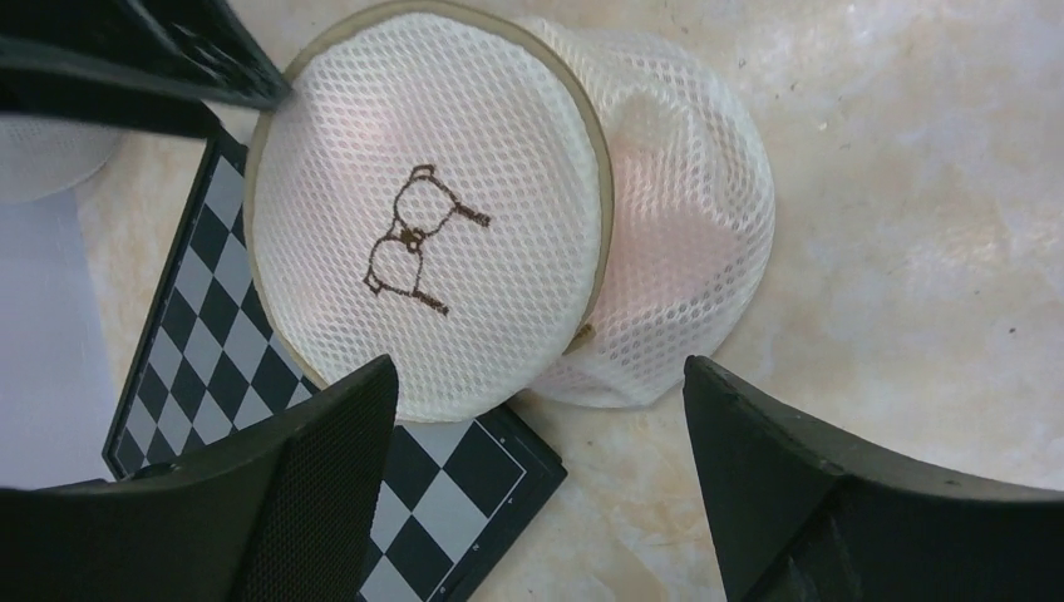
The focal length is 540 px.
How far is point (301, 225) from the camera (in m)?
0.223
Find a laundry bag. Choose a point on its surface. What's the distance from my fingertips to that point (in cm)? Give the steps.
Where the fingertips would meet: pixel (540, 371), depth ≈ 14.9 cm
Laundry bag: pixel (507, 201), depth ≈ 19.6 cm
Ahead = object depth - fingertip depth = 19.6 - 14.9 = 4.7 cm
Right of the fingertips ≈ -1.2 cm
Down from the fingertips ≈ -5.5 cm
Straight-line distance = √(ahead² + right² + down²) = √(4.7² + (-1.2)² + (-5.5)²) = 7.3 cm
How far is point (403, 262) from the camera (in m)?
0.212
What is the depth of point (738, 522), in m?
0.107
